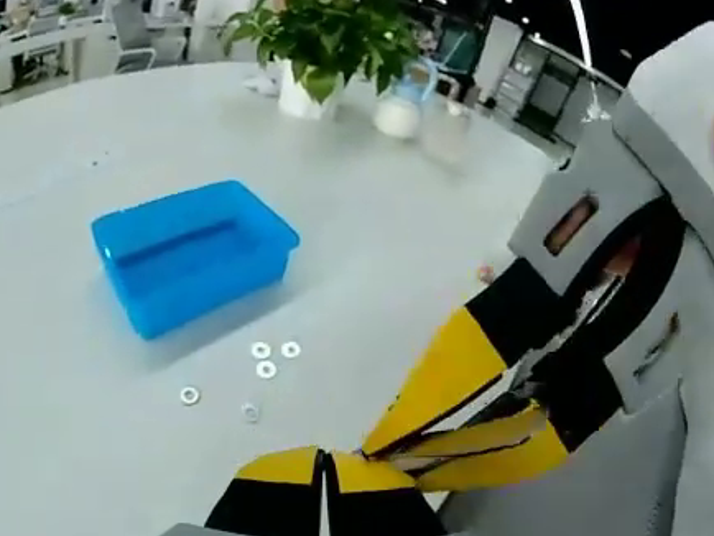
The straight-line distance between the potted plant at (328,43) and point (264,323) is 0.483 m.
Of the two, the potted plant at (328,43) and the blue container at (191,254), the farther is the potted plant.
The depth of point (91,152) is 0.410 m.
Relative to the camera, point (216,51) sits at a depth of 2.451 m.
